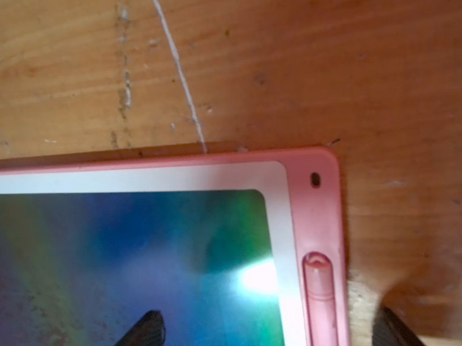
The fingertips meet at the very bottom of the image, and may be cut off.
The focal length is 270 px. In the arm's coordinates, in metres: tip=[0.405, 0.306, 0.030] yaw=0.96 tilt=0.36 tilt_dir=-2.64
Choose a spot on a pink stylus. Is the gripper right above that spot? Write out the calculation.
Pink stylus: pixel (319, 275)
Where the gripper would land: (279, 306)
Gap right in the image ≈ 0.014 m
Gap up in the image ≈ 0.017 m
Image right, in the arm's axes = (cos(yaw), sin(yaw)) = (cos(0.96), sin(0.96)) = (0.574, 0.819)
Image up, in the arm's axes = (-sin(yaw), cos(yaw)) = (-0.819, 0.574)
Move = gap right × image right + gap up × image up = 0.014 × (0.574, 0.819) + 0.017 × (-0.819, 0.574) = (-0.006, 0.021) m
Target = tip + move = (0.405, 0.306) + (-0.006, 0.021) = (0.399, 0.327) m
Length of the move = √((-0.006)² + 0.021²) = 0.022 m
Lined up (within 0.02 m)? 0.022 ≥ 0.02, so no
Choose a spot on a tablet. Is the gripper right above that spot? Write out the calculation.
Tablet: pixel (49, 253)
Where the gripper would land: (279, 306)
Gap right in the image ≈ -0.119 m
Gap up in the image ≈ -0.001 m
Image right, in the arm's axes = (cos(yaw), sin(yaw)) = (cos(0.96), sin(0.96)) = (0.574, 0.819)
Image up, in the arm's axes = (-sin(yaw), cos(yaw)) = (-0.819, 0.574)
Move = gap right × image right + gap up × image up = -0.119 × (0.574, 0.819) + (-0.001) × (-0.819, 0.574) = (-0.067, -0.098) m
Target = tip + move = (0.405, 0.306) + (-0.067, -0.098) = (0.338, 0.208) m
Length of the move = √((-0.067)² + (-0.098)²) = 0.119 m
Lined up (within 0.02 m)? 0.119 ≥ 0.02, so no
